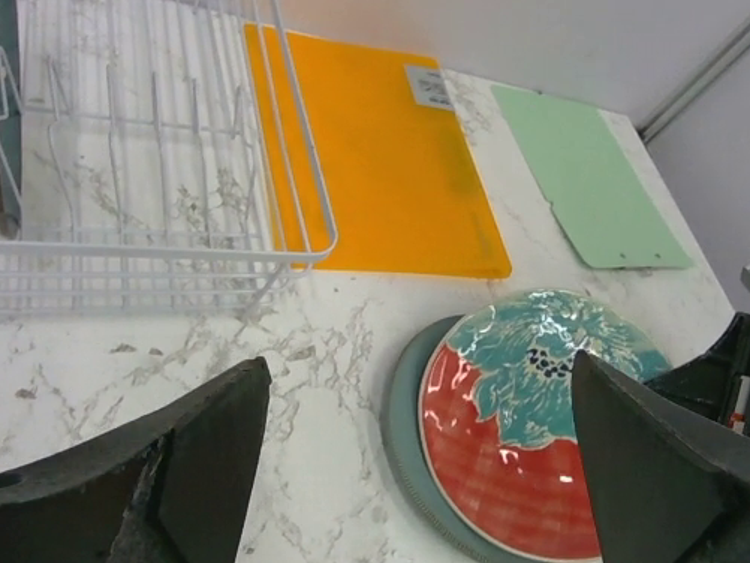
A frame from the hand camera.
Query: Does the end effector need a leftward or rightward shift to align with the grey-green plate seen at [397, 420]?
Result: Easy: left.
Query: how far sideways is the dish rack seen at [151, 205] from the tool tip
Answer in centimetres. No need to be exact.
Result: 22 cm left, approximately.
Query: How far ahead of the fingertips is the grey-green plate seen at [397, 420], measured along the gripper's pointing direction, in centimetres? No need to be exact.
Result: Something like 14 cm.
Query: What forward distance along the approach axis separates the fingertips from the dish rack, in centimetres? No need to be exact.
Result: 27 cm more.
